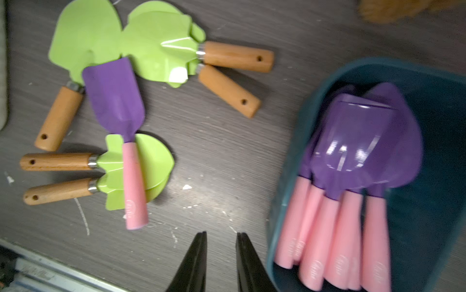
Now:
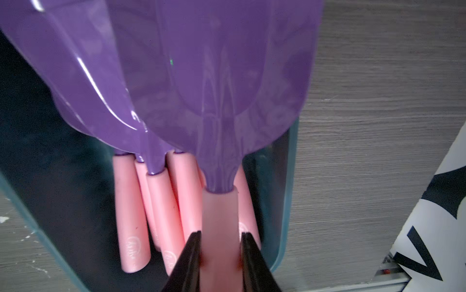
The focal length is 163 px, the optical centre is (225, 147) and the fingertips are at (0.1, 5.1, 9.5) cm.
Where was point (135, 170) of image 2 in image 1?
[308, 191]
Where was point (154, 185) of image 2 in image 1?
[327, 206]
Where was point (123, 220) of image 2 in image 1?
[291, 224]
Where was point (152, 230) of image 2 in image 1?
[297, 241]
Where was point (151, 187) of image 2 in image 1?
[323, 208]
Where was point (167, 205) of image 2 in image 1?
[330, 225]
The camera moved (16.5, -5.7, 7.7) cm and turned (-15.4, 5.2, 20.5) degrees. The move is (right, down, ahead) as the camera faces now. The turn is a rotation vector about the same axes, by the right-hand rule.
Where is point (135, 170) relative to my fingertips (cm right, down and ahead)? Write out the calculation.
Match in image 1: (308, 191)
Lens distortion: small
With the camera's turn undone = (308, 191) rotated by (15.4, -5.2, -20.5) degrees = (291, 119)
Parallax in x = 291 - 135 = 156 px
Pixels from centre = 291 - 225 = 66 px
Depth = (focal length * move right - pixels from centre * move ahead) / parallax = (163 * 16.5 - 66 * 7.7) / 156 = (2689.5 - 508.2) / 156 = 2181.3 / 156 = 14.0 cm
Right of the camera ~ -7.6 cm
Down from the camera ~ 1.8 cm
From the fingertips = (right, down, depth) - fingertips = (-7.6, 1.8, 14.0) - (0.1, 5.1, 9.5) = (-7.7, -3.3, 4.5) cm
Would closing now pinch that exact spot? no
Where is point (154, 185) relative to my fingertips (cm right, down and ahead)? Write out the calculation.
Match in image 1: (327, 206)
Lens distortion: small
With the camera's turn undone = (327, 206) rotated by (15.4, -5.2, -20.5) degrees = (311, 126)
Parallax in x = 311 - 154 = 157 px
Pixels from centre = 311 - 225 = 86 px
Depth = (focal length * move right - pixels from centre * move ahead) / parallax = (163 * 16.5 - 86 * 7.7) / 157 = (2689.5 - 662.2) / 157 = 2027.3 / 157 = 12.9 cm
Right of the camera ~ -5.6 cm
Down from the camera ~ 2.8 cm
From the fingertips = (right, down, depth) - fingertips = (-5.6, 2.8, 12.9) - (0.1, 5.1, 9.5) = (-5.7, -2.3, 3.4) cm
Would closing now pinch that exact spot? no
